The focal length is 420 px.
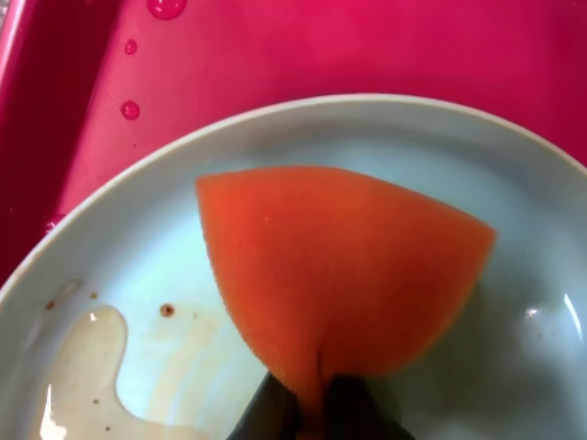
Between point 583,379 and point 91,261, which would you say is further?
point 583,379

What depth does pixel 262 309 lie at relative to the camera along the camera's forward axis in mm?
89

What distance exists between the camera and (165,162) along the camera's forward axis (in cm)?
9.4

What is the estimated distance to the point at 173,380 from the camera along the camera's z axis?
0.11m

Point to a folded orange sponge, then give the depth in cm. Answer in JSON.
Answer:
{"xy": [342, 268], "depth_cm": 9.3}

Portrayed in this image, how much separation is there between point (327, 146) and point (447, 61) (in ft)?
0.14

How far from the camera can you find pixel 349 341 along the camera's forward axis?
0.09 meters

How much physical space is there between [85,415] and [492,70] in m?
0.14

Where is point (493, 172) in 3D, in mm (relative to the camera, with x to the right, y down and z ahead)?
(53, -13, 108)

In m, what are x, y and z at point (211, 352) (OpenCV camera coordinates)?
(-0.020, 0.033, 0.107)

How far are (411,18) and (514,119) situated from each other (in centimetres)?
4.0

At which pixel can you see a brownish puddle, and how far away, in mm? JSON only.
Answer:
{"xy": [95, 379], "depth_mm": 105}

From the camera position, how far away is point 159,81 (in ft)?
0.34

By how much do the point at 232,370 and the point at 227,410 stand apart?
1.1 cm

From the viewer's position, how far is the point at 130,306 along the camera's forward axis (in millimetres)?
104

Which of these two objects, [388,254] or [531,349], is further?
[531,349]

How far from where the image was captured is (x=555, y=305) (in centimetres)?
11.7

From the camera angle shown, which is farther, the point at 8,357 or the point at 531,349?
the point at 531,349

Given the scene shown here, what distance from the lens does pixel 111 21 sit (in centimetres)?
10.1
